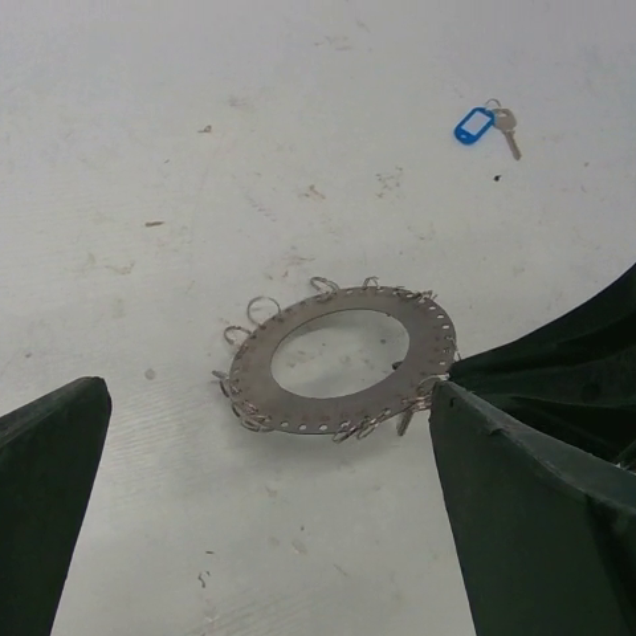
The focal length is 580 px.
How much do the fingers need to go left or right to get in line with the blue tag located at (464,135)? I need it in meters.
right 0.156m
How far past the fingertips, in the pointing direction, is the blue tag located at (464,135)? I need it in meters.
around 0.366m
